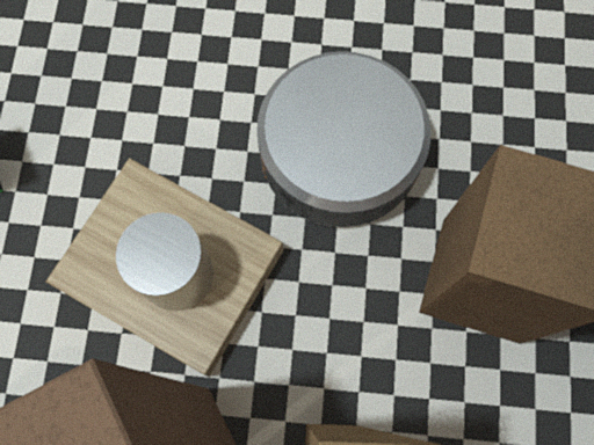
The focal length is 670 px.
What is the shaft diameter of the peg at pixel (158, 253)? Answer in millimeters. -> 35mm.
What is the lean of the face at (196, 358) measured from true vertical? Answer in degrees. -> 90°.
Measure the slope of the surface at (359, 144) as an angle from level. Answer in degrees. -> 0°.
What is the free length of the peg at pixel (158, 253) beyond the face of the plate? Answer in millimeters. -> 45mm.
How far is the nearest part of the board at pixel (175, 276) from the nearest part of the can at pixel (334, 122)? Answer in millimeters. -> 19mm.
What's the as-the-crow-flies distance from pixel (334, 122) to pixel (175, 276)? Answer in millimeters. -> 109mm.
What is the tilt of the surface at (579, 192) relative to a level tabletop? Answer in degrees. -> 0°.
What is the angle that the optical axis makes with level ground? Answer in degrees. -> 74°.
